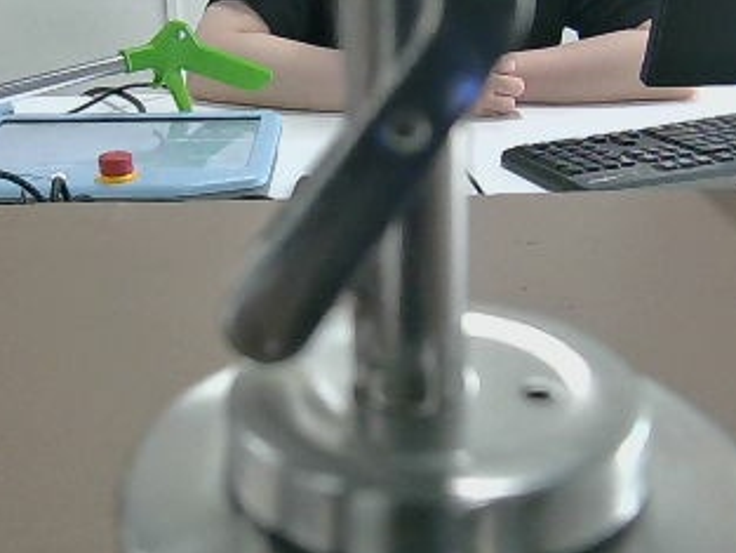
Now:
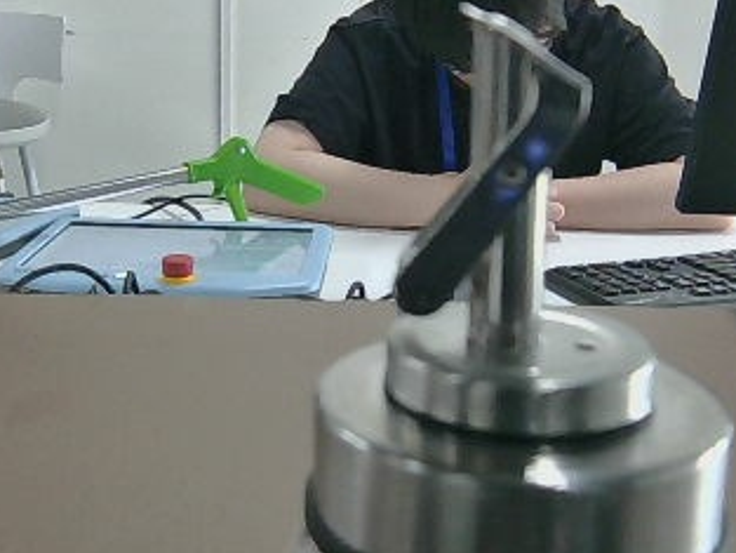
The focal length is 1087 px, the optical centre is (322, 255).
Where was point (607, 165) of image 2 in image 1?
[568, 34]
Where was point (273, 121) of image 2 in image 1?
[216, 1]
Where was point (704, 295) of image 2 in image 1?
[670, 169]
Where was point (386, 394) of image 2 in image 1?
[226, 486]
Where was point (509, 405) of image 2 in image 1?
[414, 531]
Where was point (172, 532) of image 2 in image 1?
[95, 481]
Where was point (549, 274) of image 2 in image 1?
[509, 153]
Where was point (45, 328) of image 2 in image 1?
out of view
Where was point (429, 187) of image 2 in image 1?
hidden
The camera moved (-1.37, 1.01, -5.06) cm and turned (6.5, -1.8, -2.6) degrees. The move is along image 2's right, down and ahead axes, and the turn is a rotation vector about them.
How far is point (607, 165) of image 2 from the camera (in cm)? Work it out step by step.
Same point in image 1: (568, 34)
Lens distortion: small
With the camera's turn undone = (568, 34) rotated by (-6.5, 1.8, 2.6) degrees = (607, 171)
Disparity in y = 171 - 165 = 6 px, too small to triangulate
Depth by eye ≈ 142.1 cm
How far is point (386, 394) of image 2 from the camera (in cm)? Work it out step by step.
Same point in image 1: (226, 486)
Lens distortion: small
With the camera's turn undone = (226, 486) rotated by (-6.5, 1.8, 2.6) degrees = (244, 614)
Disparity in y = 614 - 394 = 220 px
Pixels from centre = 614 - 255 = 359 px
Depth = (focal length × move down - pixels from centre × move ahead) / disparity = (1087 × 1.01 - 359 × (-5.06)) / 220 = (1097.87 - (-1816.54)) / 220 = 2914.41 / 220 = 13.2 cm
